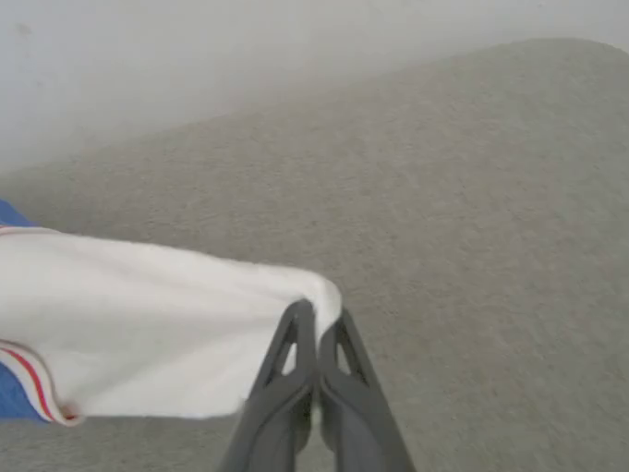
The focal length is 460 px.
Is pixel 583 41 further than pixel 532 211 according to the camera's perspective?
Yes

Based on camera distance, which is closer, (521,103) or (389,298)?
(389,298)

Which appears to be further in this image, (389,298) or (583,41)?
(583,41)

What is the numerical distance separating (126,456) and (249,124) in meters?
0.222

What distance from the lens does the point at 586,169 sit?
0.846ft

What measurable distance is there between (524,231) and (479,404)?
0.096 metres

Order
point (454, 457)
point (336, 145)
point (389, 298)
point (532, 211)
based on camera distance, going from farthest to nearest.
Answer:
1. point (336, 145)
2. point (532, 211)
3. point (389, 298)
4. point (454, 457)

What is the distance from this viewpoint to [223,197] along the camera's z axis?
0.892 ft

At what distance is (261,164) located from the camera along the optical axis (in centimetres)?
28.8

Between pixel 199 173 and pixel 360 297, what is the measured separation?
139 millimetres

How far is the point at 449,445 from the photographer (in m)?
0.177

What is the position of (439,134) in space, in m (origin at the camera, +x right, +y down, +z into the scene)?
(0.076, -0.063, 0.286)

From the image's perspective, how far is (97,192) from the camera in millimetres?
294

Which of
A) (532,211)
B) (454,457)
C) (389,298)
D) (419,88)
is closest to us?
(454,457)

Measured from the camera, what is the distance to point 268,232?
0.250 metres

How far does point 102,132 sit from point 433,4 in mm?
323

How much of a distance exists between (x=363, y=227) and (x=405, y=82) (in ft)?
0.457

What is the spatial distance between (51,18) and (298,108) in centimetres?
20.4

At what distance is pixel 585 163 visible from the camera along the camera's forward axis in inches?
10.26

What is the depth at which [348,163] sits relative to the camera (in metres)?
0.277

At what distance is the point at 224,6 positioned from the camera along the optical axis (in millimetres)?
366

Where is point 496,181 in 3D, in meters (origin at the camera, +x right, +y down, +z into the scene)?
(0.101, -0.030, 0.257)

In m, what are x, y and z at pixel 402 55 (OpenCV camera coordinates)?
(0.080, -0.167, 0.431)
